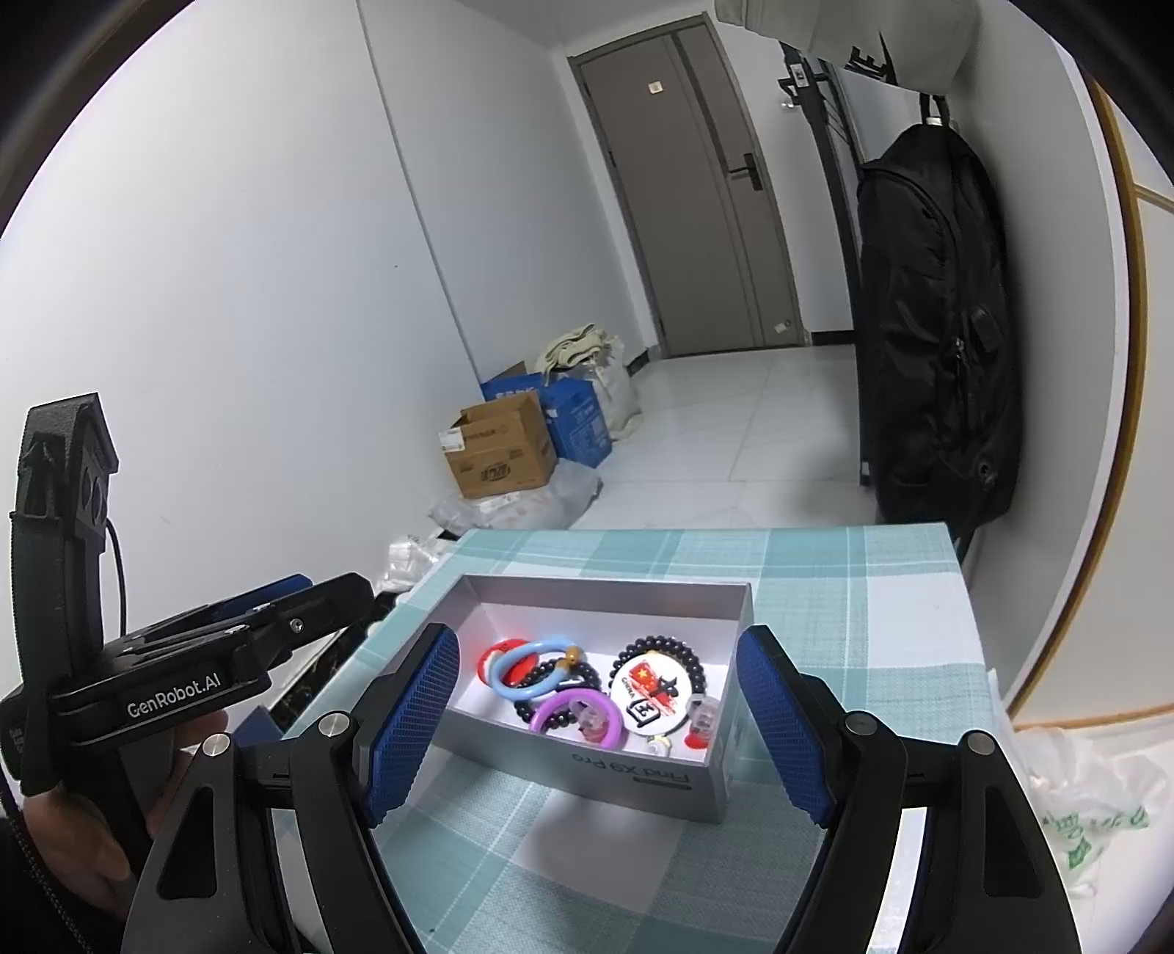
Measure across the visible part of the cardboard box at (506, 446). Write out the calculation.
Actual size ≈ 28.6 cm
Edge pixels: (449, 463), (549, 434)
Apparent size = √((549 - 449)² + (463 - 434)²) = 104 px
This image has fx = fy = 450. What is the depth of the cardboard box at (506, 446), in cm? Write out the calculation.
Distance = focal length × actual size / apparent size = 450 × 28.6 / 104 = 123.8 cm
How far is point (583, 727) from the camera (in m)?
0.213
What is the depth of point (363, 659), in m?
0.318
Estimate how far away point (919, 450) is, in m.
0.364
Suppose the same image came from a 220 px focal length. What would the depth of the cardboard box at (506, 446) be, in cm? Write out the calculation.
Distance = focal length × actual size / apparent size = 220 × 28.6 / 104 = 60.5 cm
